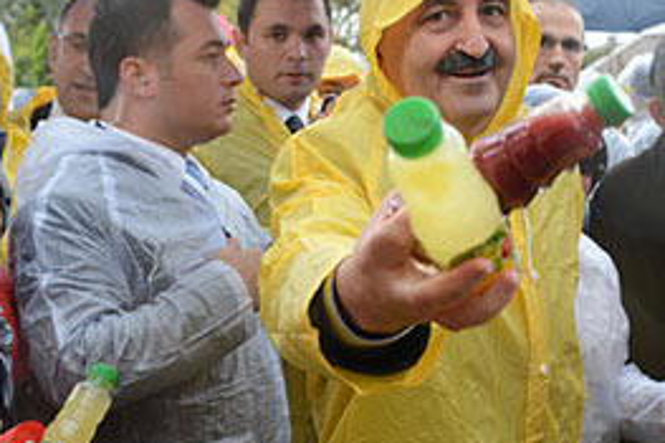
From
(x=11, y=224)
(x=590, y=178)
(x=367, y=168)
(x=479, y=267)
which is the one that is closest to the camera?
(x=479, y=267)

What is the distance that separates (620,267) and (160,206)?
2064 mm

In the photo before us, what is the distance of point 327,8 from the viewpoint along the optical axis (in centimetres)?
503

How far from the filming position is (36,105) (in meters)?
6.87

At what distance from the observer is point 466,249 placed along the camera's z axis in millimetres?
1555

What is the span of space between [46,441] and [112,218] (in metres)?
0.86

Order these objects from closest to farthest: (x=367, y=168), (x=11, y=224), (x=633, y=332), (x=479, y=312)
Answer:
(x=479, y=312), (x=367, y=168), (x=11, y=224), (x=633, y=332)

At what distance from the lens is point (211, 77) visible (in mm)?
3367

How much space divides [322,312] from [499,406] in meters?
0.85

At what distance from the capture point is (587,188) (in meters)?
5.23

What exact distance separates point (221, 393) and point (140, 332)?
0.34 m

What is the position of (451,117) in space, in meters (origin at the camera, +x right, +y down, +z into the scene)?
(0.29, -0.25, 2.56)

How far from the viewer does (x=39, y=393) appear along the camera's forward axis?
321cm

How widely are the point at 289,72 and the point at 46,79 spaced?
18.7 meters

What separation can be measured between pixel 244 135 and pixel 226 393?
200 centimetres

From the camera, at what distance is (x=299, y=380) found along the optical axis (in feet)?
12.6

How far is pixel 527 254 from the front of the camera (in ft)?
8.79

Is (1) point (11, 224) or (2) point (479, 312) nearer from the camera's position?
(2) point (479, 312)

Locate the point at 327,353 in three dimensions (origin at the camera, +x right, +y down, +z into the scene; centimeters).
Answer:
(-1, 24, 194)

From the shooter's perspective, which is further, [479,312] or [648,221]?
[648,221]

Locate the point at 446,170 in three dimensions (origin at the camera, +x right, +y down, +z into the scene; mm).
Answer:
(164, -73, 1538)

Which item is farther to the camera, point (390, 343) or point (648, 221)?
point (648, 221)

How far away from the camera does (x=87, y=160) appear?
3.12 m
